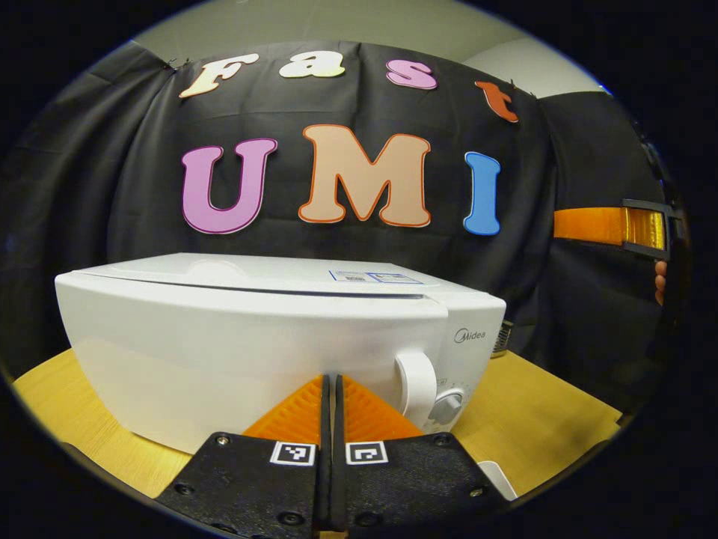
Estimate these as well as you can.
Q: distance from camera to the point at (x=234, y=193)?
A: 51.7 cm
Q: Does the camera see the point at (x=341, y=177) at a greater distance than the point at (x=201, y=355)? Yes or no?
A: Yes
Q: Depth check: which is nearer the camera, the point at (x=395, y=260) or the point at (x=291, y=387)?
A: The point at (x=291, y=387)
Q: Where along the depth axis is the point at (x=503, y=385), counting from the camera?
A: 37.1 cm
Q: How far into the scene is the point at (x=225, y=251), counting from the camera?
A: 53.7 cm
